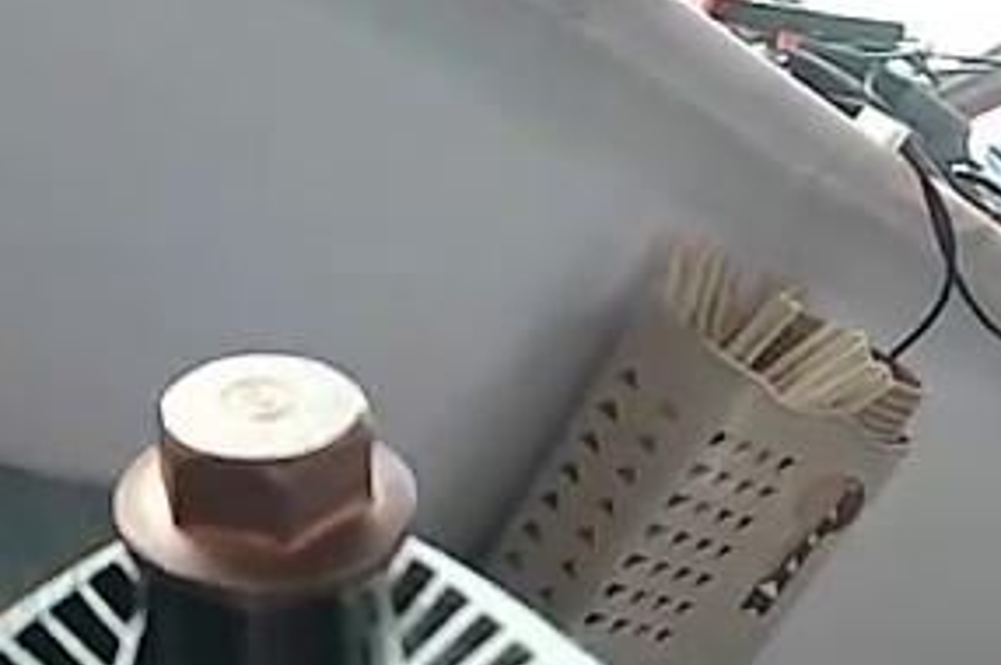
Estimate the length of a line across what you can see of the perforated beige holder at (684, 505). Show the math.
Actual size ~ 12.0 cm
Edges: (563, 435), (803, 585)
Size in pixels = sqrt((803 - 563)**2 + (585 - 435)**2) = 283 px
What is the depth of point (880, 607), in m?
0.79
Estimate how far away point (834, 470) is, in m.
0.62
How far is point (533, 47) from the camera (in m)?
0.56
